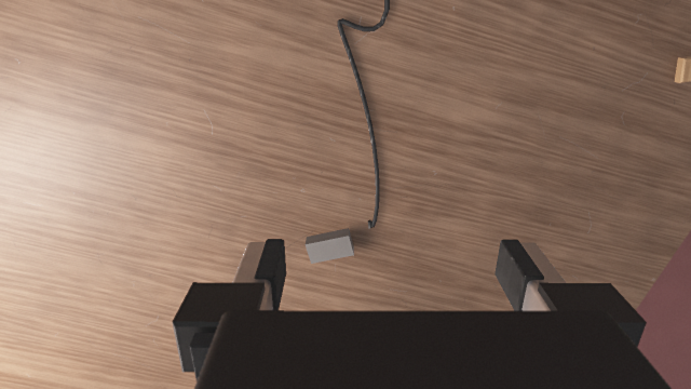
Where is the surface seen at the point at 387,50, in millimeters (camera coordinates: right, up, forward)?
(33, 114, 347)

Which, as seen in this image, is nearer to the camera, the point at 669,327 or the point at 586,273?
the point at 586,273

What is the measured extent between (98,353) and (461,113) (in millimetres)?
457

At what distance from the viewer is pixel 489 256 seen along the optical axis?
1.393 ft

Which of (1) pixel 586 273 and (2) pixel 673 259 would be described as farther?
(2) pixel 673 259

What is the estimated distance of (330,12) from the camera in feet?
1.102

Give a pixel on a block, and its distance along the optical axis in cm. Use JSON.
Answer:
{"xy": [329, 245], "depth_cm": 40.4}

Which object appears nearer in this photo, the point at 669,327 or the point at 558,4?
the point at 558,4

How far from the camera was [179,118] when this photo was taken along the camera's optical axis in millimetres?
371

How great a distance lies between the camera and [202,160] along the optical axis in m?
0.387

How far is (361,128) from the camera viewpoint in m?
0.373

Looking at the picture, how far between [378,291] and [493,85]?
0.224 metres

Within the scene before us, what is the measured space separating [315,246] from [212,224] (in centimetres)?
10.1

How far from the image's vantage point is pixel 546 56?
1.140ft

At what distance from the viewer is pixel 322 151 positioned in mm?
382

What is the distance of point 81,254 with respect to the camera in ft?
1.406

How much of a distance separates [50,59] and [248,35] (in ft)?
0.537

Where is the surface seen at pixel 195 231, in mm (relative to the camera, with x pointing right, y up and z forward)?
(-143, -36, 417)
